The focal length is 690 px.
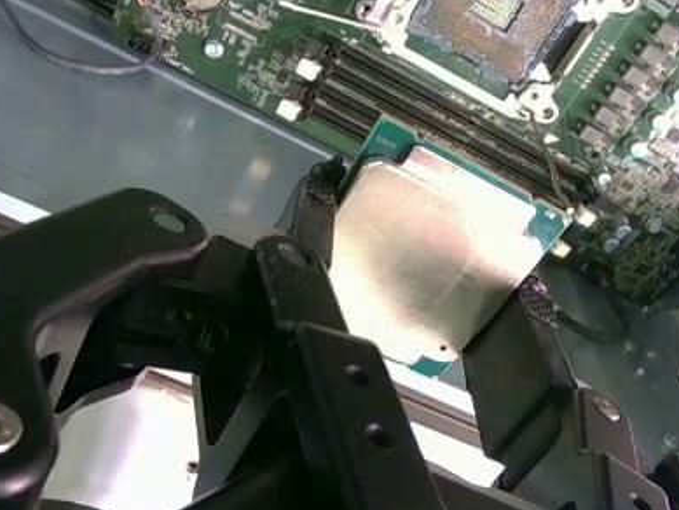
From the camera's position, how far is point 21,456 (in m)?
0.061

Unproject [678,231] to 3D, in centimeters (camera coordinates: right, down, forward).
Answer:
(17.2, -1.2, 34.5)

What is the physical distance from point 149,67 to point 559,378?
0.811 feet

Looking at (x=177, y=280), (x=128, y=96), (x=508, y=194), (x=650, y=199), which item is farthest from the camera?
(x=650, y=199)

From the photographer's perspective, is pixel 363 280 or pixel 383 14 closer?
pixel 363 280

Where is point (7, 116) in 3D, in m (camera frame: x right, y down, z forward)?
(-0.109, -0.045, 0.233)

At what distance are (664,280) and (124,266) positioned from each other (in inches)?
13.12

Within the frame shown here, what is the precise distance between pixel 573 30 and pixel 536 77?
2.4 centimetres

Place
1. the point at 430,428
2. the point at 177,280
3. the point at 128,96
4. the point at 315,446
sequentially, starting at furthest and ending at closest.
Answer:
the point at 128,96 > the point at 430,428 > the point at 177,280 > the point at 315,446

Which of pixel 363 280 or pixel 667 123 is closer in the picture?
pixel 363 280

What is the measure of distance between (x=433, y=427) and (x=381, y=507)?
0.522 feet

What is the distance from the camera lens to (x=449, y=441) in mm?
224

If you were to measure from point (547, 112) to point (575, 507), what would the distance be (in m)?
0.254

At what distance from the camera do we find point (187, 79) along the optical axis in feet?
1.054

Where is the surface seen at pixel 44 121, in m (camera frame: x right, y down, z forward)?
(-0.100, -0.045, 0.240)

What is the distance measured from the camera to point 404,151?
5.53 inches

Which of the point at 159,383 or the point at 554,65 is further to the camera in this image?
the point at 159,383

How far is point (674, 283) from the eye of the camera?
1.151 feet

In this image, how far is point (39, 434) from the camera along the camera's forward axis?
0.212 feet

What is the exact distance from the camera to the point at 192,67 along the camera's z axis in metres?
0.320

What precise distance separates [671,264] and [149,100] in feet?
0.879

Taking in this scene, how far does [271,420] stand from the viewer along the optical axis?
3.54 inches

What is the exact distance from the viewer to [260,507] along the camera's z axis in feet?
0.237
